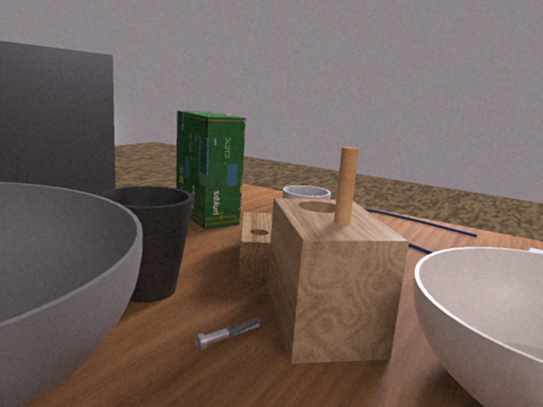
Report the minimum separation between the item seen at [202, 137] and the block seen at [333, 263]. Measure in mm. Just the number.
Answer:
154
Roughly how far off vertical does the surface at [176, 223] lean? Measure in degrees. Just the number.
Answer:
8
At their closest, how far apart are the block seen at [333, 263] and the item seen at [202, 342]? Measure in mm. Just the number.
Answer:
13
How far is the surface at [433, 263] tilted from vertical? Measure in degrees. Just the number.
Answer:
3
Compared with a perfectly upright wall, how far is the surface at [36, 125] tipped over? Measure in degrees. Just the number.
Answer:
0
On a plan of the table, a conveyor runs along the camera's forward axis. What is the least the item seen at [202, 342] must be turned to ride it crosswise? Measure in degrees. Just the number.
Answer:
39
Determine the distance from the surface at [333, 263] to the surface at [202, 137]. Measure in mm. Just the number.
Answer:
258
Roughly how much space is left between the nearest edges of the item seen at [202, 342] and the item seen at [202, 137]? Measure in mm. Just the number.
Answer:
199
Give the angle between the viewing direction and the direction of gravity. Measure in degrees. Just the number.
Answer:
76
